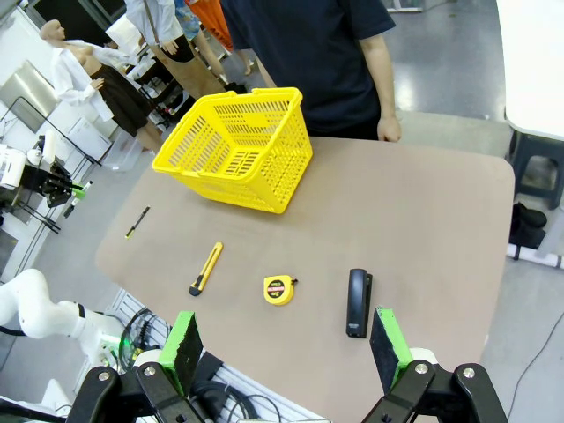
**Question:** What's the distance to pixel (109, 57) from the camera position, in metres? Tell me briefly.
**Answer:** Around 1.92 m.

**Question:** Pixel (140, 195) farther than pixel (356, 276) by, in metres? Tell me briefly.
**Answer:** I'd say 0.56 m.

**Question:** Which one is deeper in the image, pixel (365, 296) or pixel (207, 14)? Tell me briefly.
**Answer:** It would be pixel (207, 14).

